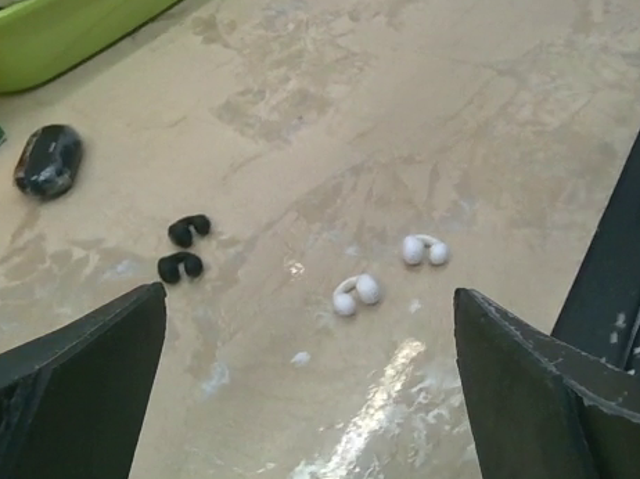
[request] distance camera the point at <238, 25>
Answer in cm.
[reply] 51.6
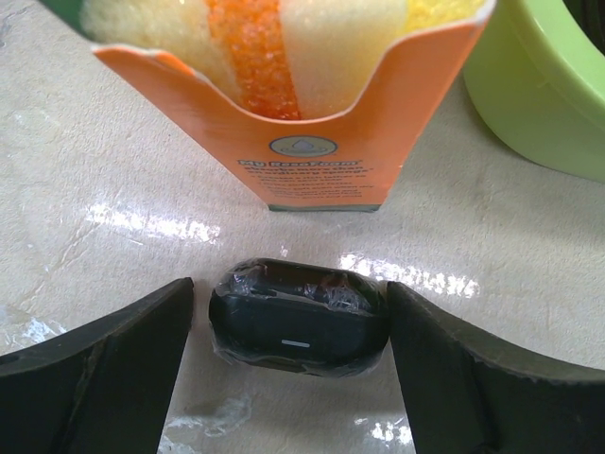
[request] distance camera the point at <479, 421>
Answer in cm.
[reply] 7.0
